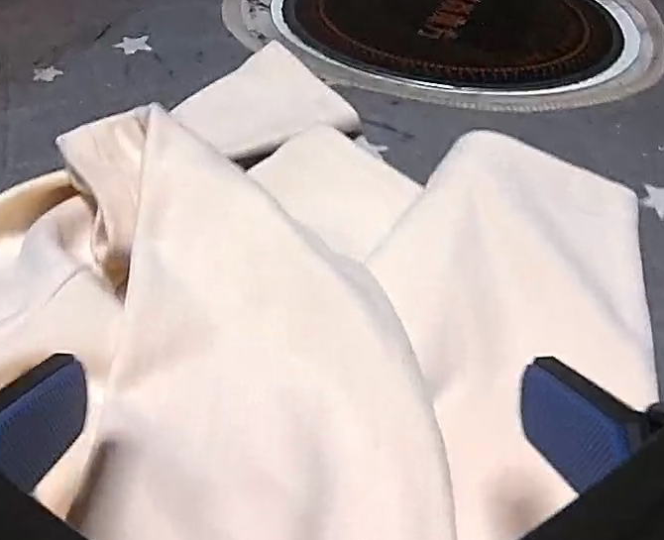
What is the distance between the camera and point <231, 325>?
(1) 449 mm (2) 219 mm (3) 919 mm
(2) 219 mm
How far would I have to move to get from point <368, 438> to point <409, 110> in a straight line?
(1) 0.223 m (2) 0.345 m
(1) 0.223 m
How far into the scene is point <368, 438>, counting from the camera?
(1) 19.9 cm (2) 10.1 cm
(1) 19.9 cm
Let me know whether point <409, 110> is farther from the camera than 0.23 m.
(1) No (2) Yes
(2) Yes
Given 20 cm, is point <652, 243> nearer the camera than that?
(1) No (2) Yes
(1) No
